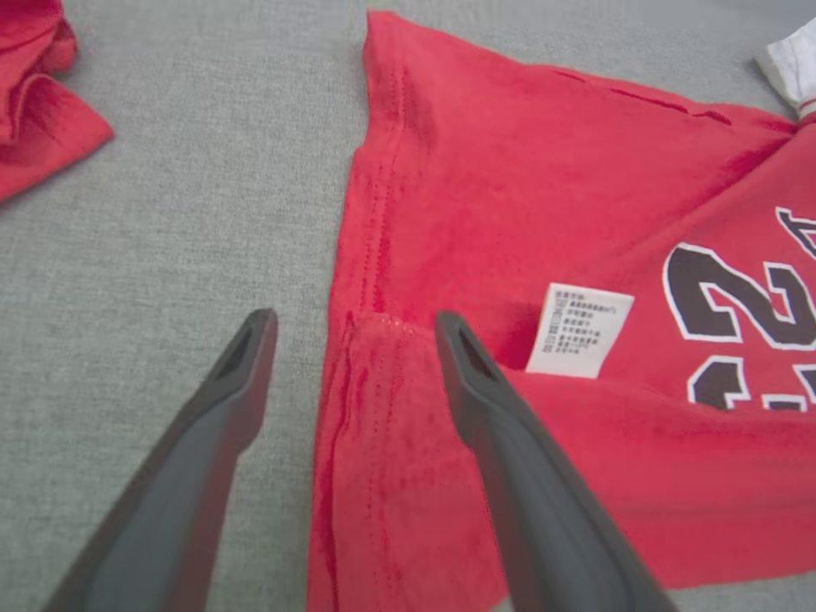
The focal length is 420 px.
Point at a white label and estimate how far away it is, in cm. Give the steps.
Position in the image: (585, 313)
Edges: (567, 375), (592, 289)
Apparent span = sqrt((592 - 567)^2 + (375 - 289)^2) = 90 px
Actual span ≈ 3.0 cm
Depth = focal length * actual span / apparent span = 420 * 3.0 / 90 = 14.0 cm
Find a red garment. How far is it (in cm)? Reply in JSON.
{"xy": [546, 175], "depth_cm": 18.6}
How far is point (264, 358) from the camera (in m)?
0.090
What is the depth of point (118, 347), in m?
0.139
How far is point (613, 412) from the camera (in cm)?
14.1
